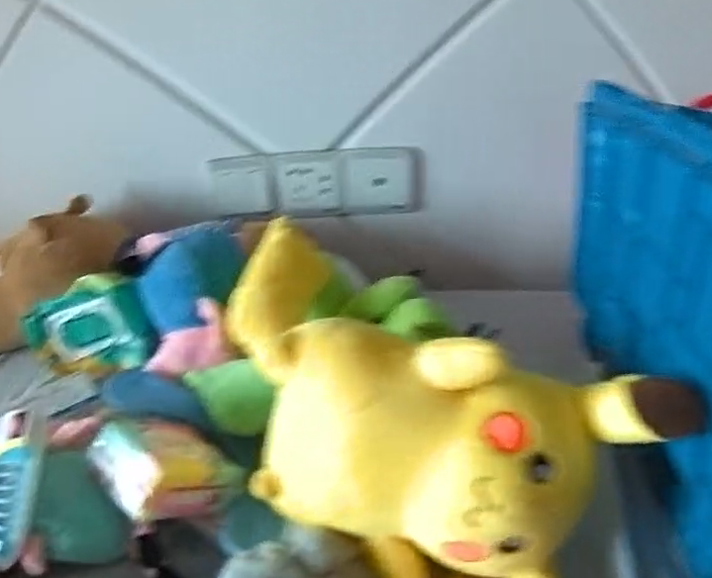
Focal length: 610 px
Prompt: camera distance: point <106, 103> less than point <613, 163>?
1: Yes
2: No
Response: 2

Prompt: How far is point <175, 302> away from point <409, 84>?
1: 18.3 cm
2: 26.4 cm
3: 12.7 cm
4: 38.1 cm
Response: 4

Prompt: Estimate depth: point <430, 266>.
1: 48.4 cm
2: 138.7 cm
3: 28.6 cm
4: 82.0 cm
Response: 4

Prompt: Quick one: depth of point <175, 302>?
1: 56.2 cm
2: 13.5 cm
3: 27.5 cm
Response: 1

